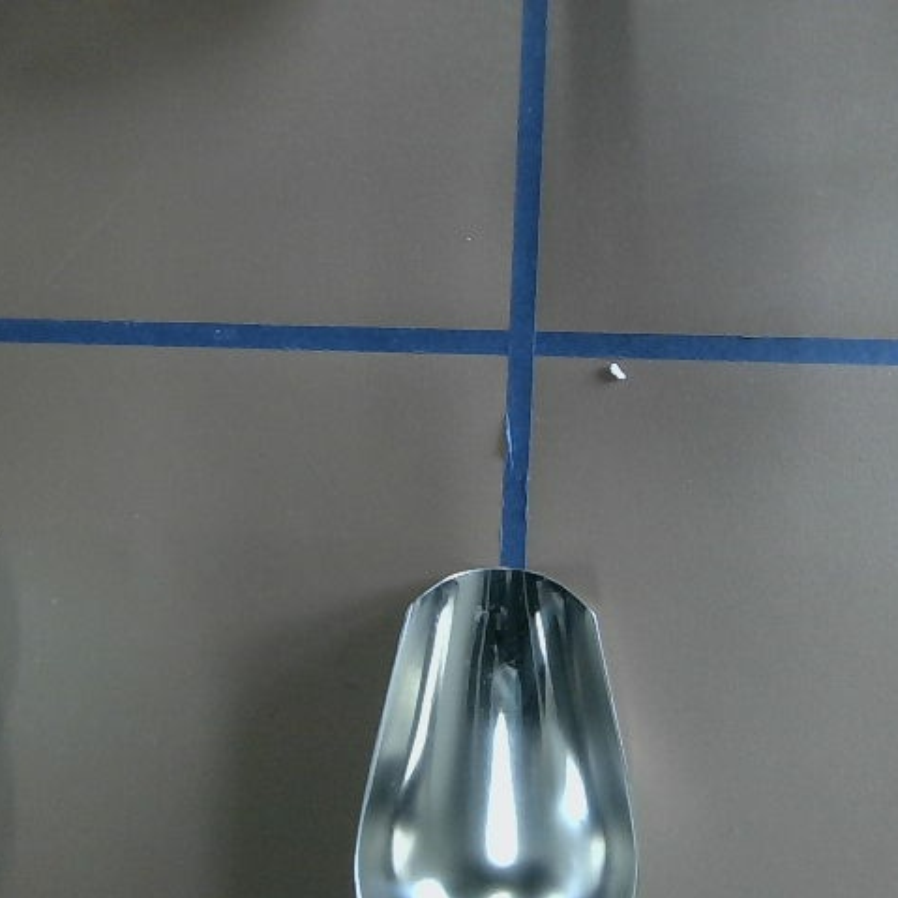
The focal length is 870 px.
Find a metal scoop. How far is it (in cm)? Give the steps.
Pixel: (443, 820)
Opposite edges: (379, 733), (617, 733)
Apparent size = 617 - 379 = 238 px
Actual size ≈ 8.8 cm
Depth = focal length × actual size / apparent size = 870 × 8.8 / 238 = 32.2 cm
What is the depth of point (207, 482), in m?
0.351
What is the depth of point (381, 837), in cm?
30.8
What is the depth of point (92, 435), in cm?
35.4
